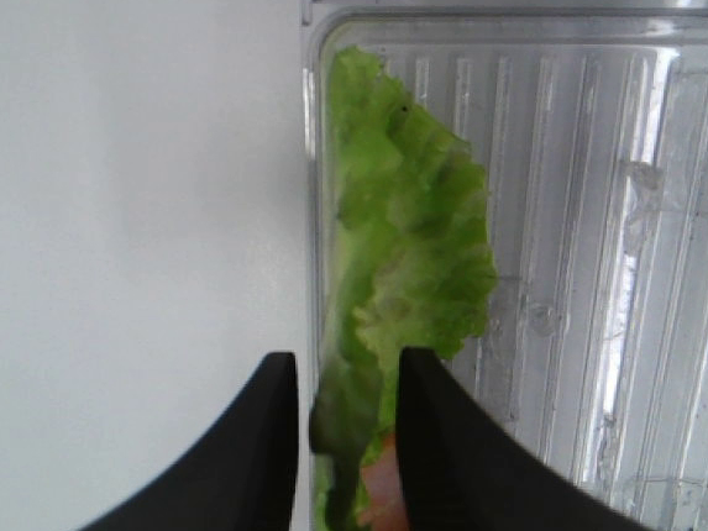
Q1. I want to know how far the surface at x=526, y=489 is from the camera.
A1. The depth of the surface at x=526, y=489 is 7.4 centimeters.

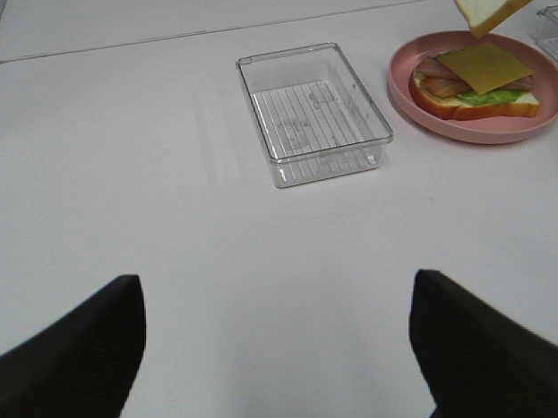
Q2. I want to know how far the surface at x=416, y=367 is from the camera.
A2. The depth of the surface at x=416, y=367 is 35.6 centimeters.

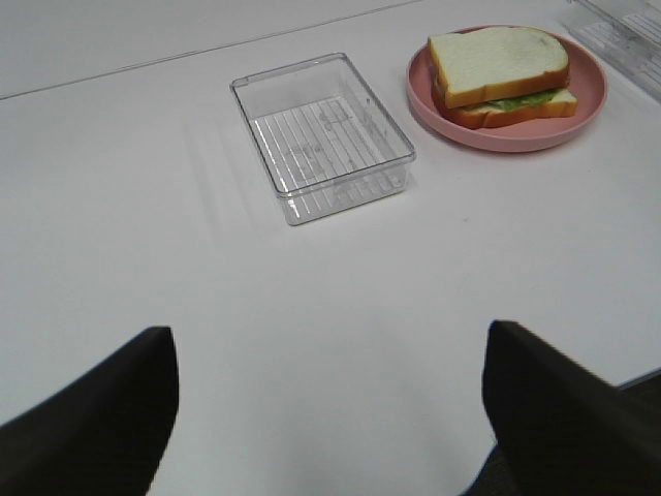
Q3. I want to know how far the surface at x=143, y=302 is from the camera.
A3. The depth of the surface at x=143, y=302 is 42.9 centimeters.

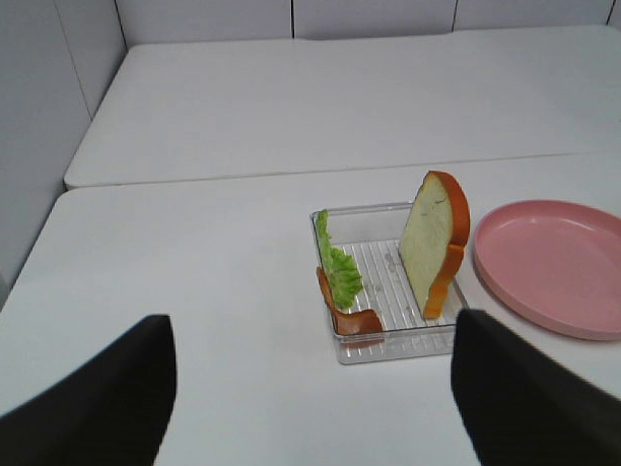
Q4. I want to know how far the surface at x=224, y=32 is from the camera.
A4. The depth of the surface at x=224, y=32 is 115.3 centimeters.

